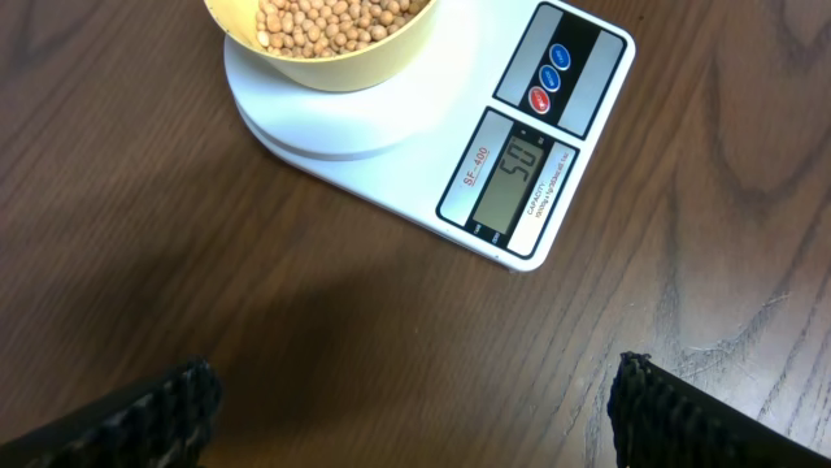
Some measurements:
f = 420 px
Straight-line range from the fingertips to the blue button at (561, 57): 20.8 centimeters.
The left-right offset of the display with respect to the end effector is 5.2 centimeters to the right.
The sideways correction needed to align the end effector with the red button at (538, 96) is 6.6 centimeters to the right.
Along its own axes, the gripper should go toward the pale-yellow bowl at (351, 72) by 3.0 centimeters to the left and 5.4 centimeters up.
